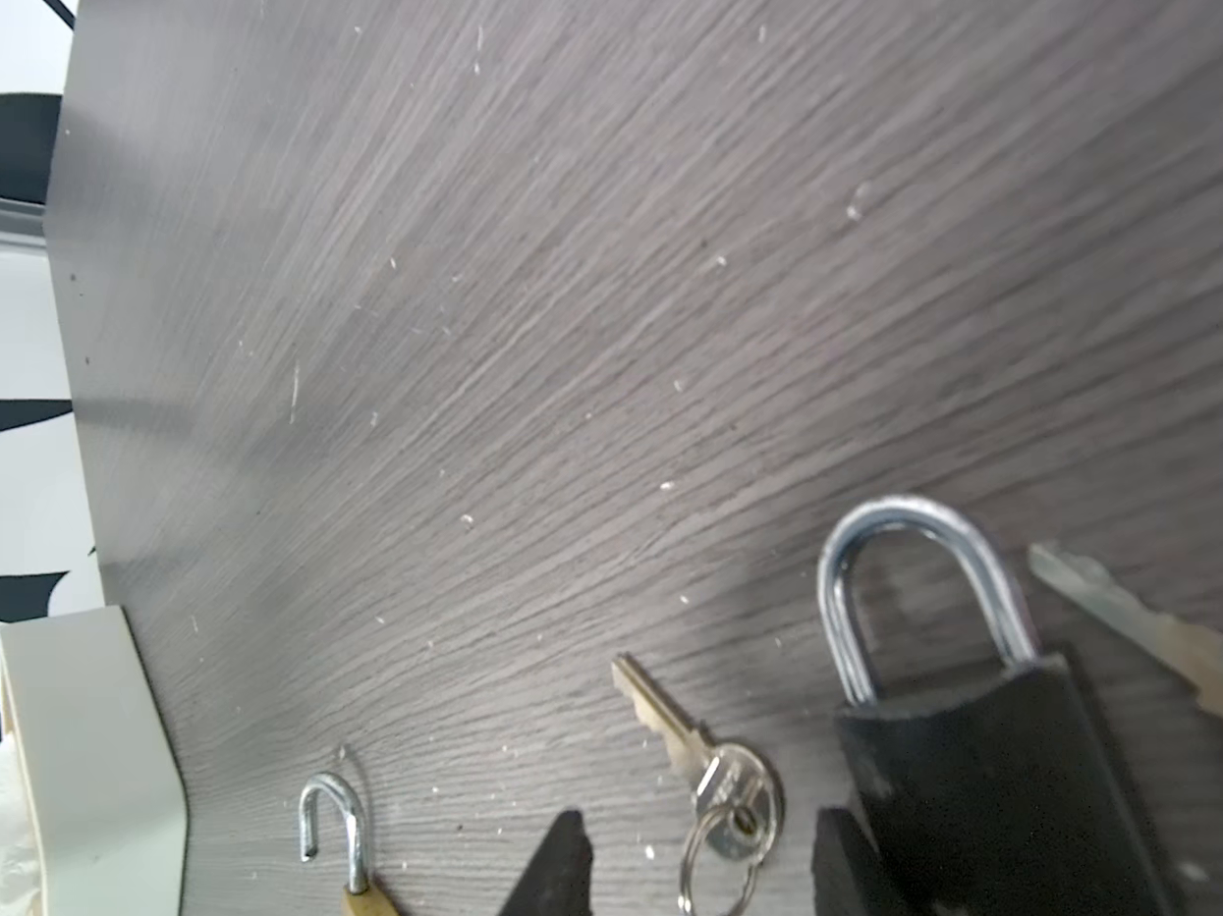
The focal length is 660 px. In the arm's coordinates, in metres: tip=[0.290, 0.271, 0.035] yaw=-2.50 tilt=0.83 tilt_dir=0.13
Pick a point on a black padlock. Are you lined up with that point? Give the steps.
Black padlock: pixel (999, 809)
Spot straight below the gripper: (778, 787)
Error right in the image ~ 0.038 m
Error up in the image ~ 0.015 m, after correcting for the viewing angle (in raw pixels, the point is below the landing spot)
Image right, in the arm's axes = (cos(yaw), sin(yaw)) = (cos(-2.50), sin(-2.50)) = (-0.801, -0.598)
Image up, in the arm's axes = (-sin(yaw), cos(yaw)) = (0.598, -0.801)
Move = error right * image right + error up * image up = 0.038 * (-0.801, -0.598) + 0.015 * (0.598, -0.801) = (-0.021, -0.035) m
Goal = tip + move = (0.290, 0.271) + (-0.021, -0.035) = (0.269, 0.236) m
Distance to move = sqrt((-0.021)**2 + (-0.035)**2) = 0.041 m
Lined up (within 0.02 m)? 0.041 >= 0.02, so no
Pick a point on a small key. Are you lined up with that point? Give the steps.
Small key: pixel (701, 750)
Spot straight below the gripper: (778, 787)
Error right in the image ~ -0.016 m
Error up in the image ~ 0.000 m
Image right, in the arm's axes = (cos(yaw), sin(yaw)) = (cos(-2.50), sin(-2.50)) = (-0.801, -0.598)
Image up, in the arm's axes = (-sin(yaw), cos(yaw)) = (0.598, -0.801)
Move = error right * image right + error up * image up = -0.016 * (-0.801, -0.598) + 0.000 * (0.598, -0.801) = (0.013, 0.010) m
Goal = tip + move = (0.290, 0.271) + (0.013, 0.010) = (0.303, 0.281) m
Distance to move = sqrt(0.013**2 + 0.010**2) = 0.016 m
Lined up (within 0.02 m)? 0.016 < 0.02, so yes
